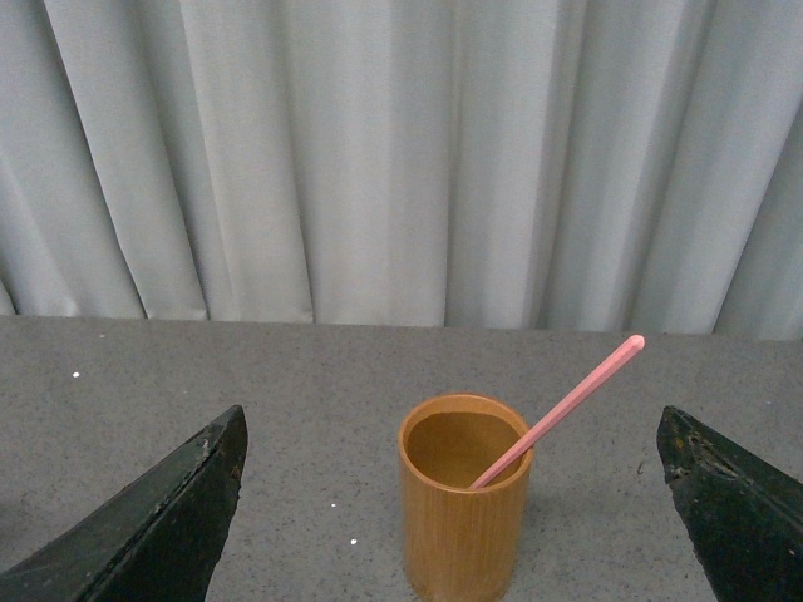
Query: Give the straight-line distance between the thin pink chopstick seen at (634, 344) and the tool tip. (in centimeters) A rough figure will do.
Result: About 18 centimeters from the thin pink chopstick seen at (634, 344).
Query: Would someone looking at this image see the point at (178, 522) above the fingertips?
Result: No.
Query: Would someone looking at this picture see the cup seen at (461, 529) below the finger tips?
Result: Yes.
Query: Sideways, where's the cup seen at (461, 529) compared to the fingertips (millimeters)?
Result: Roughly 26 millimeters right.
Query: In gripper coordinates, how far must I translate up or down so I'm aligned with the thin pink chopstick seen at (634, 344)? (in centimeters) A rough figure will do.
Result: The TCP, moving up or down in the gripper's frame to center on the thin pink chopstick seen at (634, 344), needs to go 7 centimeters down.
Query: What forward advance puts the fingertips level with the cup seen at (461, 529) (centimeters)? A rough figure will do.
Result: 11 centimeters ahead.
